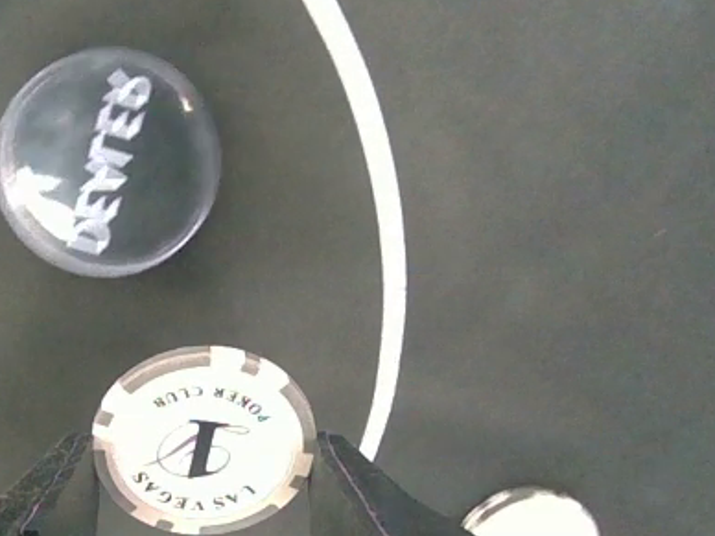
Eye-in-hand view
Of the point at (144, 28) and the point at (310, 312), which lies nearer to the camera?
a: the point at (144, 28)
b: the point at (310, 312)
a
Is the point at (17, 83) farther from the camera than the point at (679, 116)?
a: No
b: Yes
a
How far is the point at (260, 198) from where the picture was taken?
a: 8.3cm
b: 19.1cm
c: 5.4cm
d: 12.6cm
b
Tell me how far it is between the point at (275, 177) and the point at (17, 83).
a: 3.0cm
b: 6.2cm
b
